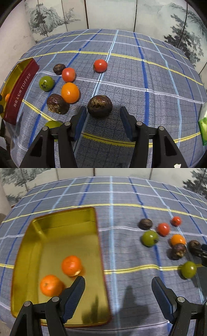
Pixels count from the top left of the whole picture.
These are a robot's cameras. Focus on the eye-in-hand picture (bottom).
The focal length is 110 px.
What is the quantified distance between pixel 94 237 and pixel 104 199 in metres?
0.180

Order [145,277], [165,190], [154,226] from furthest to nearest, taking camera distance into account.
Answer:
1. [165,190]
2. [154,226]
3. [145,277]

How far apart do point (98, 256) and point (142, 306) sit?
127 millimetres

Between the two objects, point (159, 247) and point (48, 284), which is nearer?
point (48, 284)

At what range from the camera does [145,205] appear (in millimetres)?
316

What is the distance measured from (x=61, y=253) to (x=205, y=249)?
36.8 cm

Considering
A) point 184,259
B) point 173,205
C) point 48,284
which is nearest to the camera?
point 48,284

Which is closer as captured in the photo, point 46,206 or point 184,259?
point 184,259

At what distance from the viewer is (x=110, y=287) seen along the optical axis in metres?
0.182

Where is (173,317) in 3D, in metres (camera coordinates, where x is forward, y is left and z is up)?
(0.054, -0.048, -0.049)

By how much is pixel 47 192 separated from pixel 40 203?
102 mm

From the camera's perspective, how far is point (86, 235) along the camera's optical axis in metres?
0.249

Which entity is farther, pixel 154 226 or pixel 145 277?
pixel 154 226

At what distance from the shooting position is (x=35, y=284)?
0.186m

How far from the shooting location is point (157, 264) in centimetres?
19.9

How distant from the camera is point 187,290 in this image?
16.1cm

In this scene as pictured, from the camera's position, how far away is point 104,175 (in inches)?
29.46

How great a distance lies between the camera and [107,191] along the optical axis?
37.4 centimetres

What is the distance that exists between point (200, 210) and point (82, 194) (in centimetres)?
56.5

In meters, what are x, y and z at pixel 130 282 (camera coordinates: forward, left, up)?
(0.183, -0.048, -0.055)

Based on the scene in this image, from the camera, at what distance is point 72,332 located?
0.137 metres

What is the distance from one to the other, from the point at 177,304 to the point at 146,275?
4.68 inches

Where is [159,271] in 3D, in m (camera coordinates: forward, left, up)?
(0.188, -0.109, -0.039)
